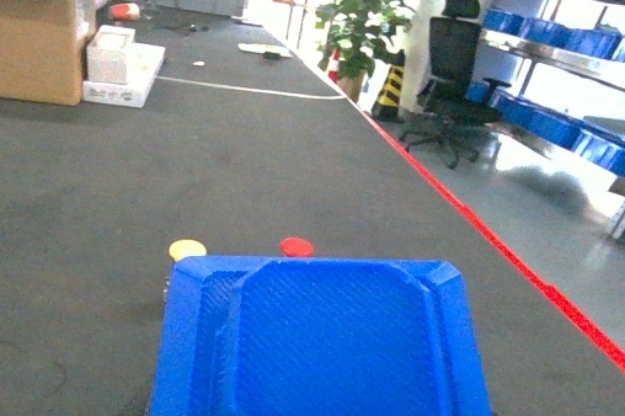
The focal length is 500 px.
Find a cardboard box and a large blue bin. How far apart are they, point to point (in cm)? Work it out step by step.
Cardboard box: pixel (145, 60), depth ≈ 142.1 cm
Large blue bin: pixel (320, 414), depth ≈ 6.3 cm
Gap in the image plane ≈ 68.6 cm
Depth gap = 142.1 − 6.3 = 135.8 cm
Total distance = √(gap in the image plane² + depth gap²) = √(68.6² + 135.8²) = 152.1 cm
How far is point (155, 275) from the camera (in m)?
0.626
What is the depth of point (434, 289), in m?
0.074
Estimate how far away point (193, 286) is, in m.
0.073
